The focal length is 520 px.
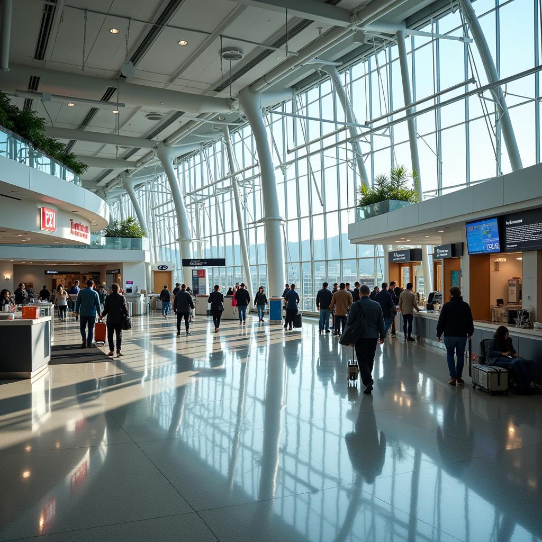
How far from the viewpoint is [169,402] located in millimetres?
7266

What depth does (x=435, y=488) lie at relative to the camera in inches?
164

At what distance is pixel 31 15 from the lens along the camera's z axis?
14.7m

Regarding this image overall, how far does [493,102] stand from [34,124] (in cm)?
1343

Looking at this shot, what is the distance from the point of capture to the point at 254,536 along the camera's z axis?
3.39m

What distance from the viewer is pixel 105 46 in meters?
17.0

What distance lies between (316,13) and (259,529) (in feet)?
45.3

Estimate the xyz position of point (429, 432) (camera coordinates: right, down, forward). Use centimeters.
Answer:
(175, 178, 575)

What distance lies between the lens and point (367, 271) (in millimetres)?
22250

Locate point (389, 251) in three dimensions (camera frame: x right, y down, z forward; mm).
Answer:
(4294, -698, 18828)

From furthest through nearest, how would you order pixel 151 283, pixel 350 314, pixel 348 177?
pixel 151 283 → pixel 348 177 → pixel 350 314

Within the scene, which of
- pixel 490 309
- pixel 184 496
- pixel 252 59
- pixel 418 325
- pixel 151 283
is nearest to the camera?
pixel 184 496

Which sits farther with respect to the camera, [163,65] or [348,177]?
[348,177]

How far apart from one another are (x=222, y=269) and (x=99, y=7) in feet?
70.9

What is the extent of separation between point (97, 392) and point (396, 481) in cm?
522

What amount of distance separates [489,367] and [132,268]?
27.4 m

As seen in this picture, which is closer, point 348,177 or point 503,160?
point 503,160

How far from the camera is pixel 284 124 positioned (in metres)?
26.1

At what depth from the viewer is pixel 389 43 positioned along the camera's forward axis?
19078mm

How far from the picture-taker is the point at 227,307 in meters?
23.2

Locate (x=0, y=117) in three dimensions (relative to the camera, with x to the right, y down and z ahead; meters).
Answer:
(-6.81, -3.86, 13.14)

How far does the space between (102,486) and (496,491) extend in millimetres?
3166

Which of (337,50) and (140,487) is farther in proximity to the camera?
(337,50)
